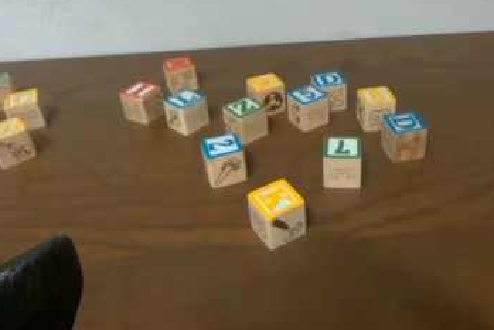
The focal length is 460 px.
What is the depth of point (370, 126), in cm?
43.2
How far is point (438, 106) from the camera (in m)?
0.468
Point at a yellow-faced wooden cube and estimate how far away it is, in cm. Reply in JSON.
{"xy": [377, 102], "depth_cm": 42.6}
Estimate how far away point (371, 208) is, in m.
0.345
